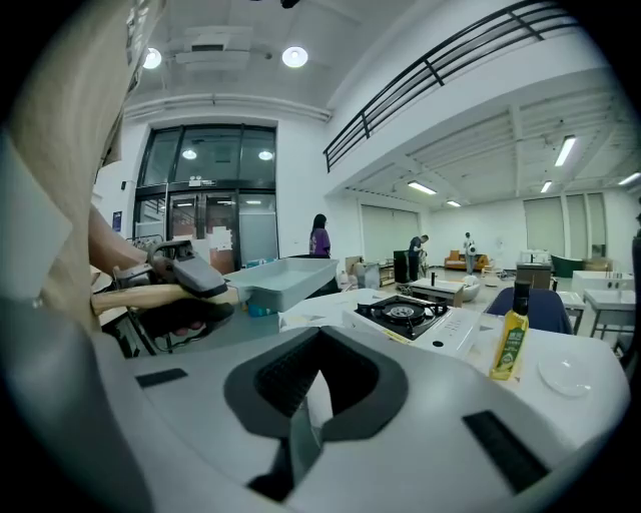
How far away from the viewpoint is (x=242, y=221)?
3.194 m

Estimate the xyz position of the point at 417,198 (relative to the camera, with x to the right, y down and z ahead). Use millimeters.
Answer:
(3440, -1973, 4715)

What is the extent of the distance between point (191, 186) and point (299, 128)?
3.046 meters

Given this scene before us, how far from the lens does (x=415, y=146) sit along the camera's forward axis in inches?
65.98

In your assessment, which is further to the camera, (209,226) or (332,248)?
(332,248)

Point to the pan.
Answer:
(285, 282)

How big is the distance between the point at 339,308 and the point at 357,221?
3.870 meters

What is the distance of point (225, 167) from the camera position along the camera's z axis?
2916 millimetres

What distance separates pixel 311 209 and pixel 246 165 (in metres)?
1.941

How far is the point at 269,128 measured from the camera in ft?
10.864

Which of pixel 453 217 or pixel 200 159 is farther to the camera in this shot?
pixel 453 217

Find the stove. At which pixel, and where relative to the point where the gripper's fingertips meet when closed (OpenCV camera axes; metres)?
(406, 314), offset (0.232, 0.107, 0.249)

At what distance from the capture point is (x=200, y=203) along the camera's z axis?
271.9 cm

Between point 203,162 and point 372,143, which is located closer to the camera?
point 372,143

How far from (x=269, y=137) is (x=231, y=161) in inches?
49.14

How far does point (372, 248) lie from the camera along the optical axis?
460.9cm

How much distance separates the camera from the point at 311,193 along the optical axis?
356.6 cm

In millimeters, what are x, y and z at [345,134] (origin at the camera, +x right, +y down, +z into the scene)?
(538, -2676, 2860)

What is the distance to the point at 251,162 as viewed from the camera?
10.452 feet
